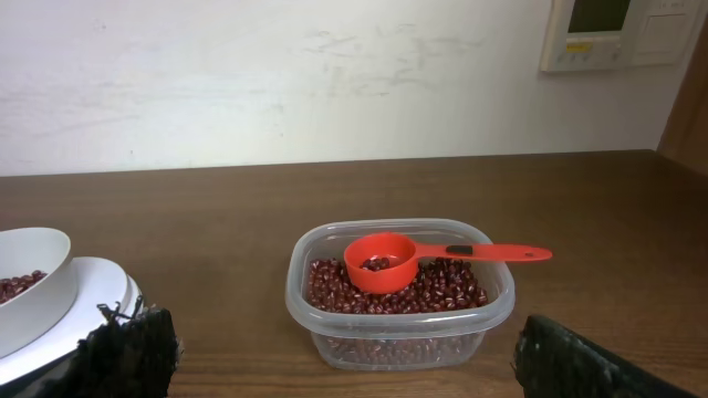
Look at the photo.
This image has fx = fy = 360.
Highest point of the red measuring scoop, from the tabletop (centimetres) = 8.4
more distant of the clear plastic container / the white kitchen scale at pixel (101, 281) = white kitchen scale
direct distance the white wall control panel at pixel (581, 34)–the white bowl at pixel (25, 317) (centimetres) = 72.0
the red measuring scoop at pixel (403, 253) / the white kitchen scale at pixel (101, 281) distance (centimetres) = 26.4
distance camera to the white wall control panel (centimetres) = 53.6
